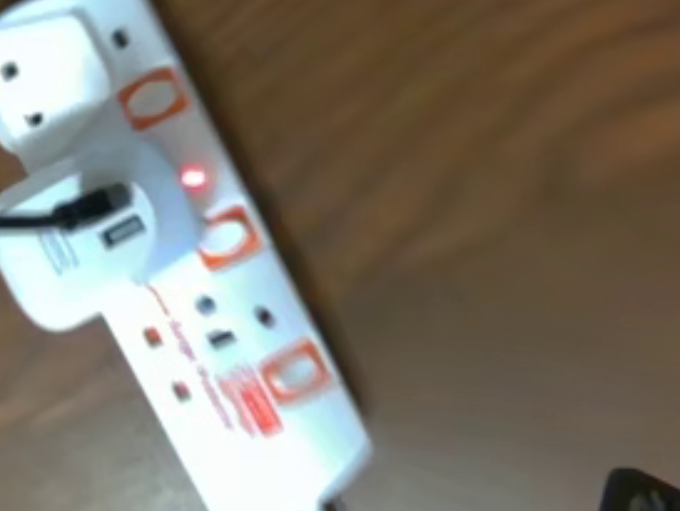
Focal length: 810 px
Depth of the point at (661, 317) from the viewer? No need to be exact. Reply in plain English.
From the lens, the point at (661, 317) is about 0.32 m away.

Depth of the point at (148, 113) from the viewer? No need to be exact. Reply in plain English.
From the lens, the point at (148, 113) is about 0.27 m away.

Depth of the point at (340, 125) from the viewer? No need to be exact. Reply in plain English.
From the lens, the point at (340, 125) is about 0.30 m away.

Depth of the point at (429, 140) from the viewer? No need to be exact. Reply in plain English.
From the lens, the point at (429, 140) is about 0.31 m away.

Depth of the point at (8, 208) from the viewer? No need to be exact. Reply in plain English.
From the lens, the point at (8, 208) is about 0.24 m away.

